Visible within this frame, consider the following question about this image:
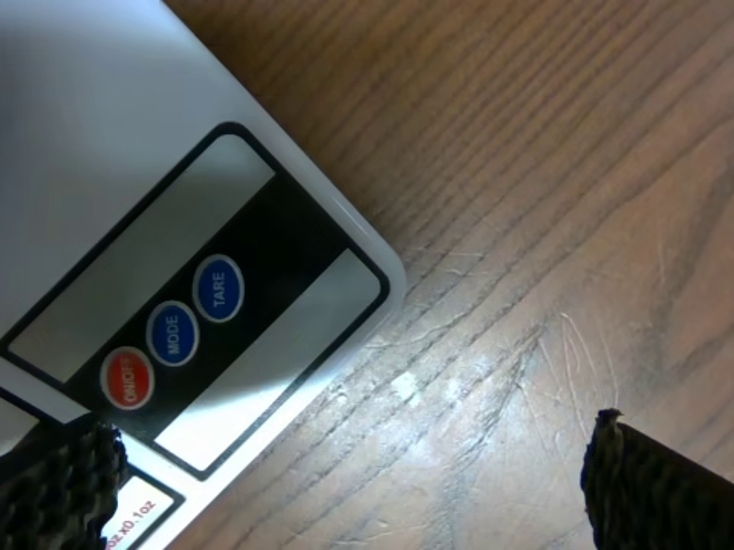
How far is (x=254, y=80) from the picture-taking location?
0.12 metres

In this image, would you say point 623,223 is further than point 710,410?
No

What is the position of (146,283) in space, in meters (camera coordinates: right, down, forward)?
(-0.047, 0.002, 0.104)

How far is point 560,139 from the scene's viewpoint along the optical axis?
14.5cm

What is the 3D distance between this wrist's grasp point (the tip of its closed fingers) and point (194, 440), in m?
0.04

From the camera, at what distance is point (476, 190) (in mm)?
141

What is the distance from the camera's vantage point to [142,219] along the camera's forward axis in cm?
10.1

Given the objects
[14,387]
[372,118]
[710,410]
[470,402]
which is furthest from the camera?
[710,410]

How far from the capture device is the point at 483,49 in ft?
0.44

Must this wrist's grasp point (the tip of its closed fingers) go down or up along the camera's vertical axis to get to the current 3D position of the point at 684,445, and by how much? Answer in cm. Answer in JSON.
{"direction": "down", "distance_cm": 2.8}

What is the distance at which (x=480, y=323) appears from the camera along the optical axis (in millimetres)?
150

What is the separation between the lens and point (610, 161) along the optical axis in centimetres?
15.0

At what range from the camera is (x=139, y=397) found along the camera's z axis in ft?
0.36

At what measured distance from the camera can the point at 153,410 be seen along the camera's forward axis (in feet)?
0.37

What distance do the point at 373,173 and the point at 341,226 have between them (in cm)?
2.5

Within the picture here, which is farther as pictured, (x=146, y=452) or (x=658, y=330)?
(x=658, y=330)

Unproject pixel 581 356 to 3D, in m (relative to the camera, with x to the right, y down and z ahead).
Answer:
(0.069, 0.026, 0.161)

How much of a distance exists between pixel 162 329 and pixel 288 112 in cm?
6.1

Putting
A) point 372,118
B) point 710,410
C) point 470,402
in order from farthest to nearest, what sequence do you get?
point 710,410 → point 470,402 → point 372,118

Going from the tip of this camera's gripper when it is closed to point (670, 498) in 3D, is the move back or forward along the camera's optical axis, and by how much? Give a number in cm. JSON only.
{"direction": "back", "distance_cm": 1.9}

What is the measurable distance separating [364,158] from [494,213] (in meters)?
0.04

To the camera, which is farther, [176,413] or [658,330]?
[658,330]

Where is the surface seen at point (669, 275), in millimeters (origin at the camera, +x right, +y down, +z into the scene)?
(99, 0, 163)

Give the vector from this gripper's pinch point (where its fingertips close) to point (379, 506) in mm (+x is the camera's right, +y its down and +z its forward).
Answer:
(7, 38, 58)

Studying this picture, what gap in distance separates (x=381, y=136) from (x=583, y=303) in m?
0.08

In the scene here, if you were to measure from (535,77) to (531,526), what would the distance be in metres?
0.14

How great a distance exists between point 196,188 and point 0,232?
3.7cm
